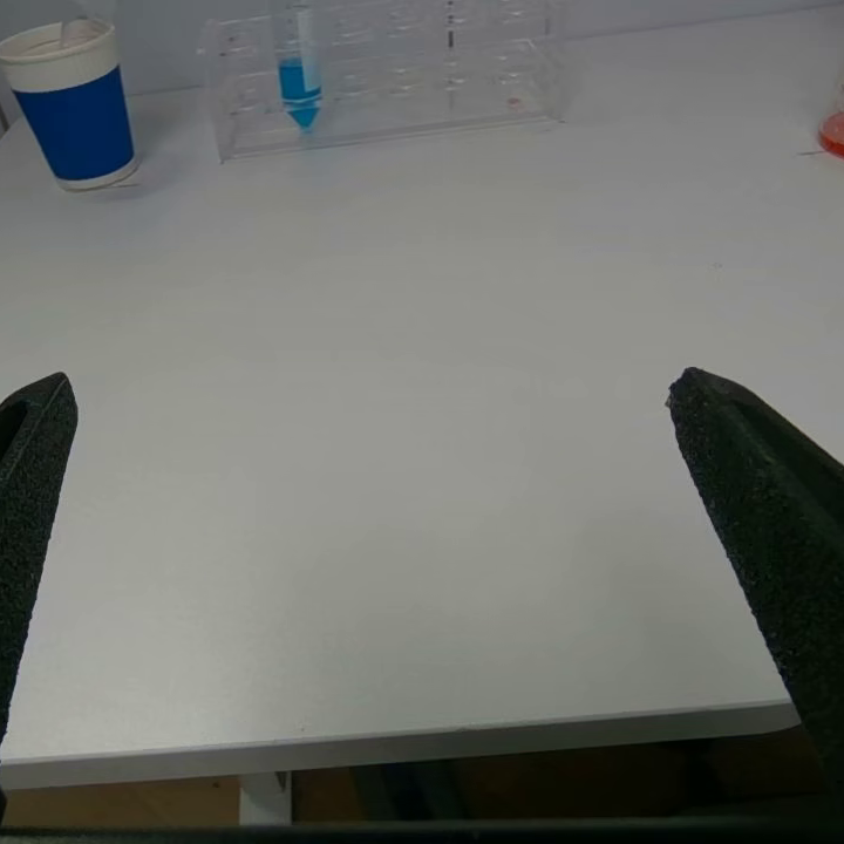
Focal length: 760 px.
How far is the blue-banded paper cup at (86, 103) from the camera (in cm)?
48.4
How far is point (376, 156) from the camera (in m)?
0.496
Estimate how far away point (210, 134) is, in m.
0.566
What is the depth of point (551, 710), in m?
0.215
